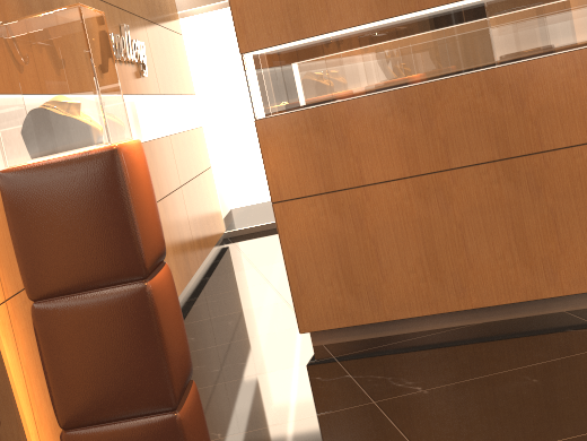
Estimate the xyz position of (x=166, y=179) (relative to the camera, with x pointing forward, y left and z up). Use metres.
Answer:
(9.05, 1.16, 0.38)

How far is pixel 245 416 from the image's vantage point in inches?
201

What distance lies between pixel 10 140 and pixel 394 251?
3.04 metres

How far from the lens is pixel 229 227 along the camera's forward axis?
1271 cm

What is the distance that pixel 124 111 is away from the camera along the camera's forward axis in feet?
12.5

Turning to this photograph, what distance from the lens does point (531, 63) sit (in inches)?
225

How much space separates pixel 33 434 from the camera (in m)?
4.29

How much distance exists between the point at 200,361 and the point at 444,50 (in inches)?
97.3

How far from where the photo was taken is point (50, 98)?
346 centimetres

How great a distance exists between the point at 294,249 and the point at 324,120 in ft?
2.64

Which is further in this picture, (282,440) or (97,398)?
(282,440)

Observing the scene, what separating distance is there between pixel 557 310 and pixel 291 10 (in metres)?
2.32

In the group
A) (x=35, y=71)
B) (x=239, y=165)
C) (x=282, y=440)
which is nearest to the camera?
(x=35, y=71)

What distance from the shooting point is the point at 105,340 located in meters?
3.52

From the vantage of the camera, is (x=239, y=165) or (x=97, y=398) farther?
(x=239, y=165)

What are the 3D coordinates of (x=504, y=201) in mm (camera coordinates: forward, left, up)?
(5856, -1193, 105)

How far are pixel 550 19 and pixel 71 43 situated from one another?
314 centimetres

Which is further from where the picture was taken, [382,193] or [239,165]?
[239,165]

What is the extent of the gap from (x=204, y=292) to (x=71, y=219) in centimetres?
563

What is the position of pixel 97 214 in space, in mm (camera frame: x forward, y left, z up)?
(3466, 686, 22)

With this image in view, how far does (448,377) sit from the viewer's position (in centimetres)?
511

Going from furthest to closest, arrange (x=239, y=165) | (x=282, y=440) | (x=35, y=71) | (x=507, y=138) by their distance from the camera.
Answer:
(x=239, y=165)
(x=507, y=138)
(x=282, y=440)
(x=35, y=71)

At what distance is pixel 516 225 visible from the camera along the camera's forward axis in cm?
586
